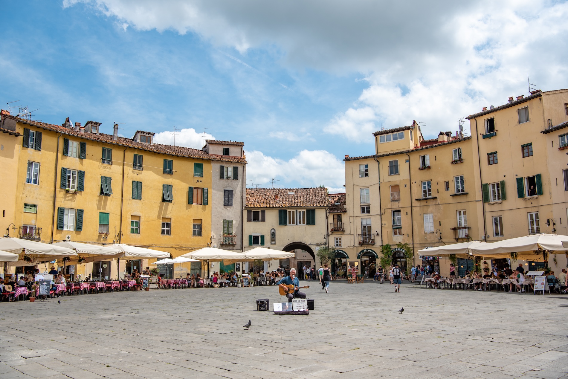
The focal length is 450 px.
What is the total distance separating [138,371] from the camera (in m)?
6.45

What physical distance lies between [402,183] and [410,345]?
3441 cm

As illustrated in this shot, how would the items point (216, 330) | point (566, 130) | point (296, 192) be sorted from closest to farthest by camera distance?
point (216, 330) < point (566, 130) < point (296, 192)

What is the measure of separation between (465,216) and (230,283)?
63.6 ft

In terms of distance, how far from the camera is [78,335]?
9.70 metres

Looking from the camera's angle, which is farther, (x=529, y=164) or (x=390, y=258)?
(x=390, y=258)

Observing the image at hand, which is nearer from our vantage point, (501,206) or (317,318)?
(317,318)

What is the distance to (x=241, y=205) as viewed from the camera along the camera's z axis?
43.3 meters

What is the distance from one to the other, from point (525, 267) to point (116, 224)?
97.9 feet

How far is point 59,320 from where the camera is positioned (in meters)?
12.2

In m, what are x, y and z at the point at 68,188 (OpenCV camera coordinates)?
(-15.29, -0.07, 32.06)

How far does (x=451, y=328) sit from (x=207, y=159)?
3361 centimetres

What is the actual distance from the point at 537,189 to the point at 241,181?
24866mm

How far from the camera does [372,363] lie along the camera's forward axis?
267 inches

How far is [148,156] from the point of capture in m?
38.1

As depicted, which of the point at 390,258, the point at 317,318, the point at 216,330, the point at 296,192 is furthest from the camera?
the point at 296,192

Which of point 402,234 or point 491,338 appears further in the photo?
point 402,234

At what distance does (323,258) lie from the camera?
42.8 m

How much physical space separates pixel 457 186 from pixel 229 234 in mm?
20446

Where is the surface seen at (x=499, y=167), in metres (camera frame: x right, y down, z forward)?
(15.88, -1.60, 33.25)

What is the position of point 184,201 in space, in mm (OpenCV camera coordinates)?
(-8788, 1067, 39812)

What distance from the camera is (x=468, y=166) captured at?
1427 inches

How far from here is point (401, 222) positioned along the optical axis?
134ft
